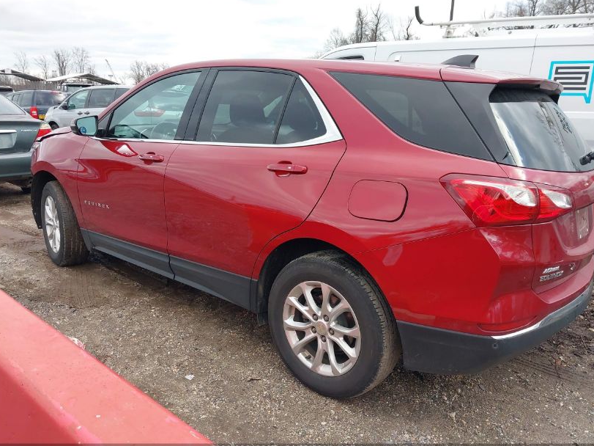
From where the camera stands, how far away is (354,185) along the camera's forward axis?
2239mm

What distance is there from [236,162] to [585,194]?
175cm

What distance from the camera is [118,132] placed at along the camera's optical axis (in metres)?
3.62

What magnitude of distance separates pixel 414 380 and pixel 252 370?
93 centimetres

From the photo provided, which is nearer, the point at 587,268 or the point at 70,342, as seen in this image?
the point at 70,342

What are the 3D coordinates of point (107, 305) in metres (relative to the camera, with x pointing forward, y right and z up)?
(3.61, -1.42, -0.62)

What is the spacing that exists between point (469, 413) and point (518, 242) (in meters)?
1.04

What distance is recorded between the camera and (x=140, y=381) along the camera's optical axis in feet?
8.74

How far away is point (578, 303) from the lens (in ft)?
7.69

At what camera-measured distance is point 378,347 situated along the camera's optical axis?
223cm

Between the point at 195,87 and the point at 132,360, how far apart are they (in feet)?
5.77

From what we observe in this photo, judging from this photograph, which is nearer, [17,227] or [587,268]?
[587,268]

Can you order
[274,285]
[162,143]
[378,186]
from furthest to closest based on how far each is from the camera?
1. [162,143]
2. [274,285]
3. [378,186]

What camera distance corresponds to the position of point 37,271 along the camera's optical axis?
14.0 ft

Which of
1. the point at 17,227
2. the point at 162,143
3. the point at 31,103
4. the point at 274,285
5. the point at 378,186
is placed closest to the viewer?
the point at 378,186

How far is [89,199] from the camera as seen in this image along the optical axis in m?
3.84

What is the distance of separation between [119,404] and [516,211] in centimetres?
160

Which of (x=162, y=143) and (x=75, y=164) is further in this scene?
(x=75, y=164)

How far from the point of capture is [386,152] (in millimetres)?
2214

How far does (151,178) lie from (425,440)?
2.24 metres

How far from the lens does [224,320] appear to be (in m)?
3.42

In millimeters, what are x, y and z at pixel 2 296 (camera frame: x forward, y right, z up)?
(1987, -1211, -303)

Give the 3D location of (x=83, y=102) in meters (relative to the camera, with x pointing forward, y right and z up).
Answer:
(12.67, -5.58, 3.16)
